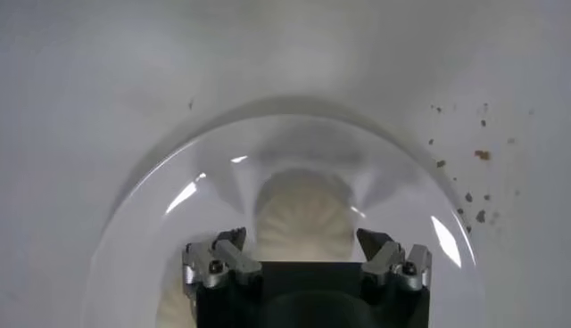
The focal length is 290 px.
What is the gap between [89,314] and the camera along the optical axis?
0.724 feet

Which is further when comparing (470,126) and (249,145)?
(470,126)

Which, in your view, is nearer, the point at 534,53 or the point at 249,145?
the point at 249,145

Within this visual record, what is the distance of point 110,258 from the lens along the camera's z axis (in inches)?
8.86

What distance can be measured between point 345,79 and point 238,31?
105 millimetres

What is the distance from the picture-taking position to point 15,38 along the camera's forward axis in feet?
0.812

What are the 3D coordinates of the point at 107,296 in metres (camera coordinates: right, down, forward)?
(-0.141, 0.102, 0.226)

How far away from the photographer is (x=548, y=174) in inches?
10.73

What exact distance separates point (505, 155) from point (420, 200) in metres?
0.098

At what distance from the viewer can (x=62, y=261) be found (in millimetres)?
242

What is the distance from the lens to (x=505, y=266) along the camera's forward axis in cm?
26.7

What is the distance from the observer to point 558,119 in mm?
275

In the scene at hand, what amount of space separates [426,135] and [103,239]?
284 millimetres

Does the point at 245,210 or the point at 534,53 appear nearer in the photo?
the point at 245,210

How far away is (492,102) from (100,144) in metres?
0.355

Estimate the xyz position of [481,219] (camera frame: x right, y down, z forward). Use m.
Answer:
(0.177, 0.050, 0.267)

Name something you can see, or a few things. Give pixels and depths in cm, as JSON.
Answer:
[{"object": "table", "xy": [482, 154], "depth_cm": 26.9}]

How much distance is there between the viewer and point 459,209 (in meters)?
0.266
